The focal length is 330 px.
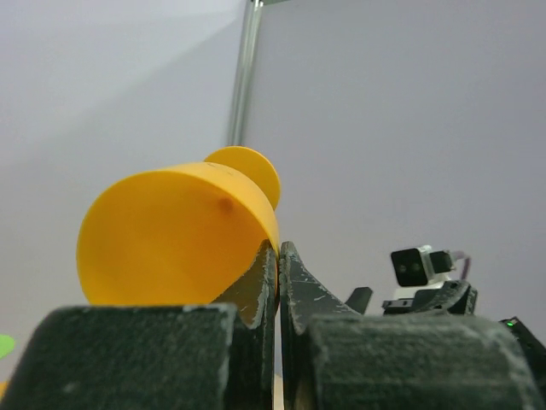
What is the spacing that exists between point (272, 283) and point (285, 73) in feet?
2.844

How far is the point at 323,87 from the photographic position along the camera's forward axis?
0.817 m

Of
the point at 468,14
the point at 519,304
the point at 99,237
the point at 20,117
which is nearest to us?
the point at 99,237

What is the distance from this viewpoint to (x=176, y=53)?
76.1 cm

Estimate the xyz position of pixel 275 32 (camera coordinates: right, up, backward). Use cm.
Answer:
(-0.4, 47.1, -90.0)

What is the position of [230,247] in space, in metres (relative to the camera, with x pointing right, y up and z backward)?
(-0.024, -0.022, -0.173)

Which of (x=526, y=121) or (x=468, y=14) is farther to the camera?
(x=468, y=14)

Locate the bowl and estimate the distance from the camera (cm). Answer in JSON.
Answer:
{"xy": [171, 243], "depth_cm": 16.9}

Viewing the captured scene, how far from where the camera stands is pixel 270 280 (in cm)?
9.9

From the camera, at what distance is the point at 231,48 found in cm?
90.0

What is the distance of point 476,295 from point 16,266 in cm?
69.7

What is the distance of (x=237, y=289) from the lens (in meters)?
0.090

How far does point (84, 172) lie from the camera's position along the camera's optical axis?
0.646 m

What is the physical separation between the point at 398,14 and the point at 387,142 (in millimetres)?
281

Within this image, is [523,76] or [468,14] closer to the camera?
[523,76]

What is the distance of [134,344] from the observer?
3.2 centimetres

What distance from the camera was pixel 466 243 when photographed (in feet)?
2.103

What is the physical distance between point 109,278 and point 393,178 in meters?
0.664
